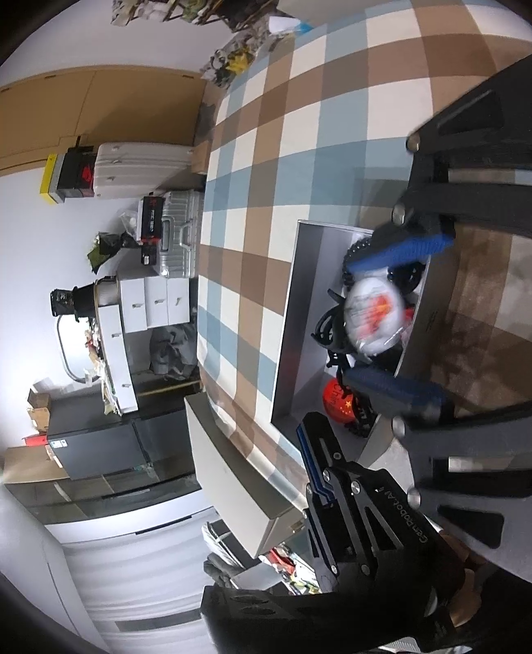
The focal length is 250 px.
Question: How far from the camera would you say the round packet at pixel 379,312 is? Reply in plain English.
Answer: The depth of the round packet at pixel 379,312 is 4.9 in.

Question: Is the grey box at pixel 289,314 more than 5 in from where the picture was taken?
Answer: yep

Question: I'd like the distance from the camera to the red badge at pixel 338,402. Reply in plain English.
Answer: The distance from the camera to the red badge at pixel 338,402 is 8.4 in.

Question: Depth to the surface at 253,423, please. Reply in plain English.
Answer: Looking through the camera, the surface at 253,423 is about 15.2 in away.

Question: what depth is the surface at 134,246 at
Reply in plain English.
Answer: From the lens, the surface at 134,246 is about 58.8 in away.

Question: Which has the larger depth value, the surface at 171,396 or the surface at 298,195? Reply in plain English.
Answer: Of the two, the surface at 171,396 and the surface at 298,195, the farther is the surface at 171,396.

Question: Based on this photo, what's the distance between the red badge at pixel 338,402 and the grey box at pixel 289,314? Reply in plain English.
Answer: The direct distance between the red badge at pixel 338,402 and the grey box at pixel 289,314 works out to 3.6 in.

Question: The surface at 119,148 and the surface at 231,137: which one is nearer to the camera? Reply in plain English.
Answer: Comparing the surface at 119,148 with the surface at 231,137, the nearer to the camera is the surface at 231,137.

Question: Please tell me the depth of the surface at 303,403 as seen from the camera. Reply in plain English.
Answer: Relative to the camera, the surface at 303,403 sits at a depth of 9.6 in.

